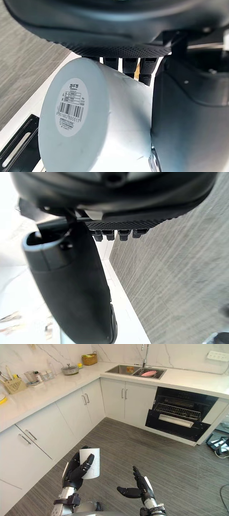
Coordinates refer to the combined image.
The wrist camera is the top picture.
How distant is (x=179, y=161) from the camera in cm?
4.9

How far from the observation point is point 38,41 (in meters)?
1.050

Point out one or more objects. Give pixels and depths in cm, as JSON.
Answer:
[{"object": "cup", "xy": [92, 124], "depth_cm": 5.4}]

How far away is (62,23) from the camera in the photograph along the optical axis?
46mm

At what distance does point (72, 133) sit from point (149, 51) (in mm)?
62

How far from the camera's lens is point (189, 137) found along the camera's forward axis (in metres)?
0.045

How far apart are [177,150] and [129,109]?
0.028 metres

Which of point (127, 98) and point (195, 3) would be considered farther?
point (127, 98)

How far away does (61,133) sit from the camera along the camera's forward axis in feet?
0.228

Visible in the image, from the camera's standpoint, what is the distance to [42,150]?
79 mm

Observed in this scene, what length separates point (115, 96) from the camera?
5.8cm

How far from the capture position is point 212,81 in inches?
1.47

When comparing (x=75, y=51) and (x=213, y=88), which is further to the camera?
(x=75, y=51)

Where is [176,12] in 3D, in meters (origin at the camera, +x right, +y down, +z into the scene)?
(0.020, -0.023, 0.040)

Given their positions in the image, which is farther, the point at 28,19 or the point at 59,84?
the point at 59,84

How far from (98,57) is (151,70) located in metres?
0.061

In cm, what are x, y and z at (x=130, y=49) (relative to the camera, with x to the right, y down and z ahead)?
(1.0, -2.1, 7.2)

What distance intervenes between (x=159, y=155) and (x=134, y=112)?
0.082 feet
